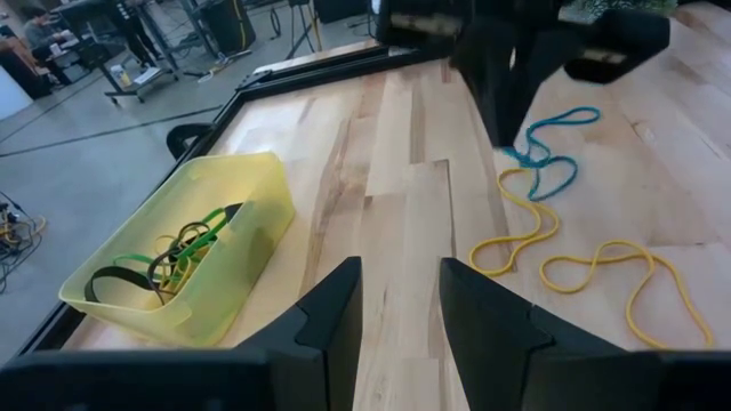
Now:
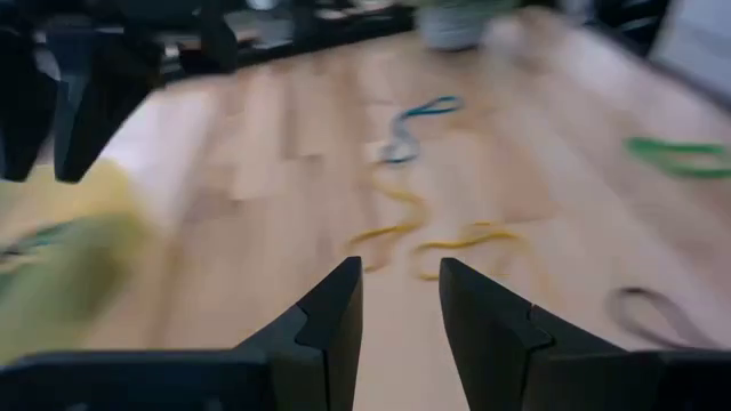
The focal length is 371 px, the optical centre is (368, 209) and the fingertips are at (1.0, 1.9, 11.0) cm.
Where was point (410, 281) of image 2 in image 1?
[535, 289]
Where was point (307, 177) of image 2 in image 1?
[435, 181]
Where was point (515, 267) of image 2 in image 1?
[658, 291]
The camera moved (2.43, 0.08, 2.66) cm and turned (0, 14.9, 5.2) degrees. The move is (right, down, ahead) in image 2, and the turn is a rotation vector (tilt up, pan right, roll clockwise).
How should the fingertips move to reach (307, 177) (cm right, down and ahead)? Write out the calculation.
Match in image 1: (435, 181)
Lens distortion: small
With the camera's turn undone = (435, 181) rotated by (0, -14.9, -5.2) degrees = (335, 180)
Disparity in x = 335 − 307 = 28 px
Pixels from centre = 335 − 368 = -33 px
Depth = (focal length × move right − pixels from centre × move ahead) ÷ disparity = (371 × 2.43 − (-33) × 2.66) ÷ 28 = (901.53 − (-87.78)) ÷ 28 = 989.31 ÷ 28 = 35.3 cm
Right of the camera = (x − centre x) × depth ÷ focal length = (307 − 368) × 35.3 ÷ 371 = -5.8 cm
Down from the camera = (y − centre y) × depth ÷ focal length = (177 − 209) × 35.3 ÷ 371 = -3.0 cm
Offset = (right, down, depth) − fingertips = (-5.8, -3.0, 35.3) − (1.0, 1.9, 11.0) = (-6.8, -4.9, 24.3) cm
Between the fingers? no
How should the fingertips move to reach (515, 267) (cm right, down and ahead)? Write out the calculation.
Match in image 1: (658, 291)
Lens distortion: small, but there's too little parallax to triangulate reliably
Depth by eye ≈ 24.6 cm
Right of the camera = (x − centre x) × depth ÷ focal length = (515 − 368) × 24.6 ÷ 371 = 9.7 cm
Down from the camera = (y − centre y) × depth ÷ focal length = (267 − 209) × 24.6 ÷ 371 = 3.8 cm
Offset = (right, down, depth) − fingertips = (9.7, 3.8, 24.6) − (1.0, 1.9, 11.0) = (8.7, 1.9, 13.6) cm
Between the fingers? no
